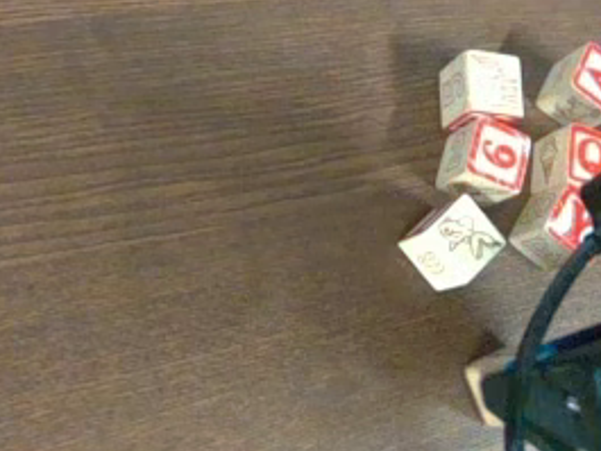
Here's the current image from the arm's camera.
ok so the surface at column 332, row 75 and the surface at column 178, row 420, which one is further away from the camera in this shot
surface at column 332, row 75

Checking: how far is the surface at column 293, row 220 from my camera right now? I need it in m.
0.341

How far from the surface at column 479, row 137 is the surface at column 332, row 75? I need it in m.
0.078

Camera-to-surface at column 121, row 143 range? I need it in m.
0.325

Estimate how far from the lens the surface at column 479, row 137 is. I need it in m.
0.342

Can you measure the surface at column 116, row 184 to the surface at column 178, row 420? I need it in m.
0.104

